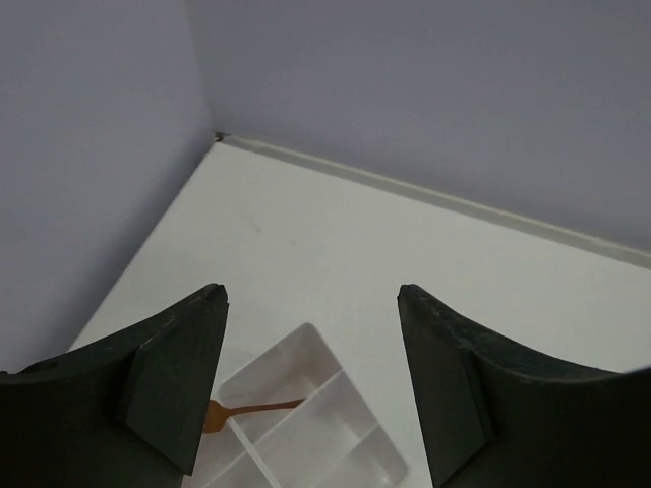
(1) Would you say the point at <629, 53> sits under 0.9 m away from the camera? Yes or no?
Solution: Yes
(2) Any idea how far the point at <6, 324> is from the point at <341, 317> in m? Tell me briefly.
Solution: Looks like 0.343 m.
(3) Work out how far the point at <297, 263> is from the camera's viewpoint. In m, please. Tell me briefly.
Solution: Roughly 0.519 m from the viewpoint.
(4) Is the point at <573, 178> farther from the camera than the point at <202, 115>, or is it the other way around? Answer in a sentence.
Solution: The point at <202, 115> is farther.
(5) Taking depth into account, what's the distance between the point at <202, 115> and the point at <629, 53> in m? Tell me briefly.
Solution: Around 0.533 m.
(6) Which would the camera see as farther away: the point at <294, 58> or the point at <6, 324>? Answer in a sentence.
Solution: It would be the point at <294, 58>.
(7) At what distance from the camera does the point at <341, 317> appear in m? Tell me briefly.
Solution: Depth: 0.481 m.
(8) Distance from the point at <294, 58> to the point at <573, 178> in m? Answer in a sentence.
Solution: I get 0.396 m.
